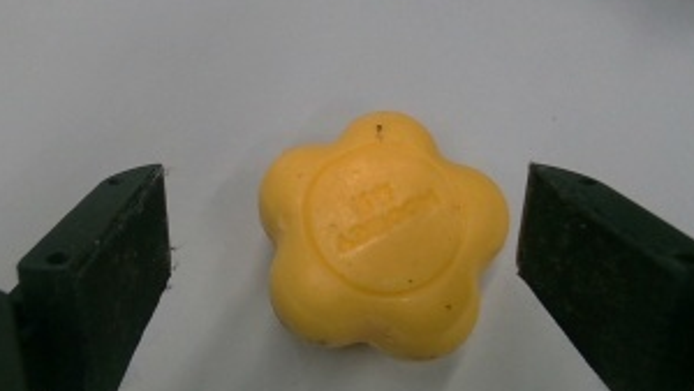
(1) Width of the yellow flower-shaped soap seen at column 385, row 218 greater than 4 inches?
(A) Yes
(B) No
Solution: (B) No
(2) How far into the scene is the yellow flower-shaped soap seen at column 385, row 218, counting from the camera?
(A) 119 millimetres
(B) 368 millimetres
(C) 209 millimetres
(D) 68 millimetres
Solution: (A) 119 millimetres
